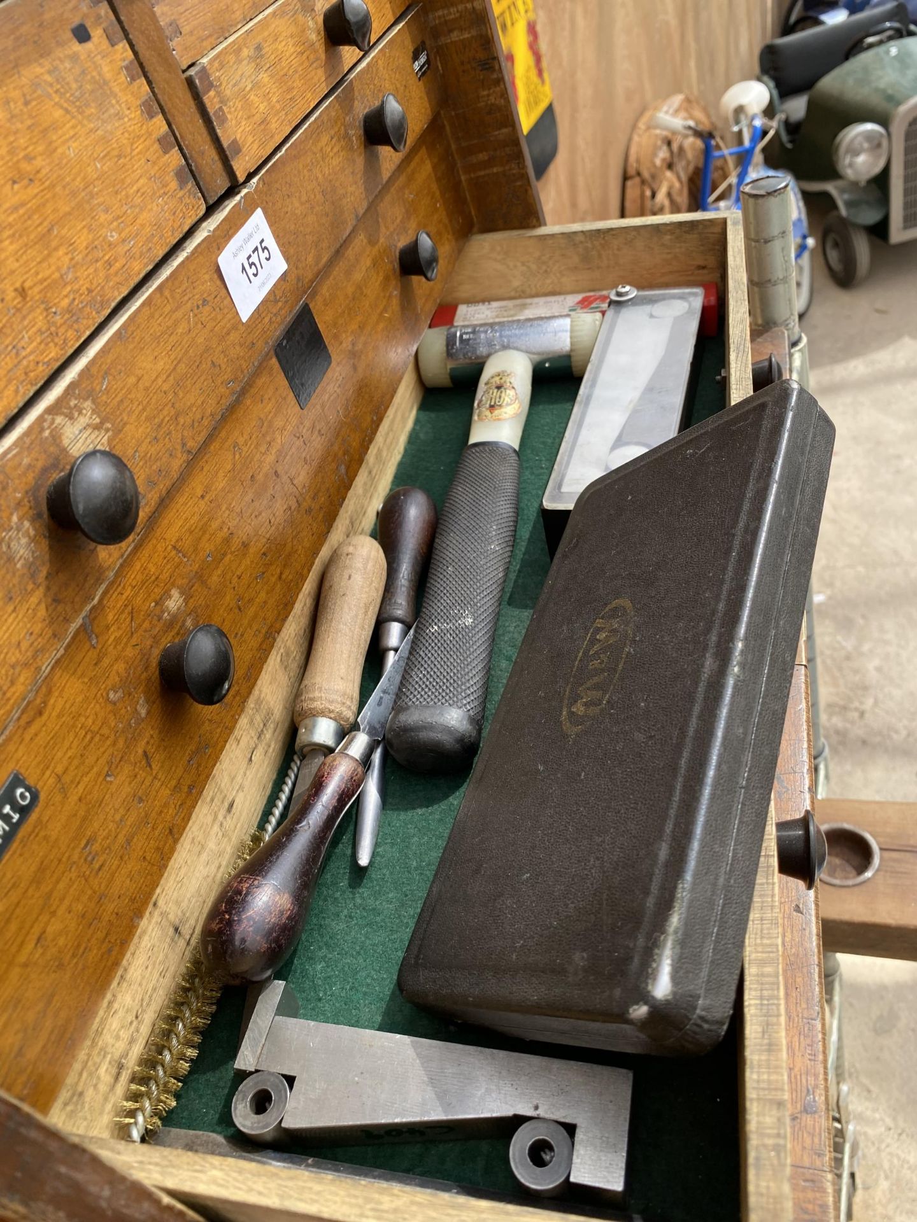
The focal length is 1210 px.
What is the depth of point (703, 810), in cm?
26.8
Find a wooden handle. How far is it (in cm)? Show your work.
Position in the image: (279, 880)
Opposite edges: (220, 977), (352, 758)
Size in pixels = √((352 − 220)² + (977 − 758)²) = 256 px
True size ≈ 7.0 cm
Depth = focal length × true size ÷ size in pixels = 1210 × 7.0 ÷ 256 = 33.1 cm
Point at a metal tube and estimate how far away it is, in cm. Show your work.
Position in the image: (770, 254)
Opposite edges: (764, 179), (791, 346)
Size in pixels = √((791 − 764)² + (346 − 179)²) = 169 px
True size ≈ 7.5 cm
Depth = focal length × true size ÷ size in pixels = 1210 × 7.5 ÷ 169 = 53.7 cm
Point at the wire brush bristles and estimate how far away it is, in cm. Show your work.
Position in the image: (174, 1039)
Opposite edges: (132, 1139), (260, 831)
Size in pixels = √((260 − 132)² + (1139 − 831)²) = 334 px
True size ≈ 9.0 cm
Depth = focal length × true size ÷ size in pixels = 1210 × 9.0 ÷ 334 = 32.6 cm
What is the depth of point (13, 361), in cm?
27.4
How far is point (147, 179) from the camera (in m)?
0.313
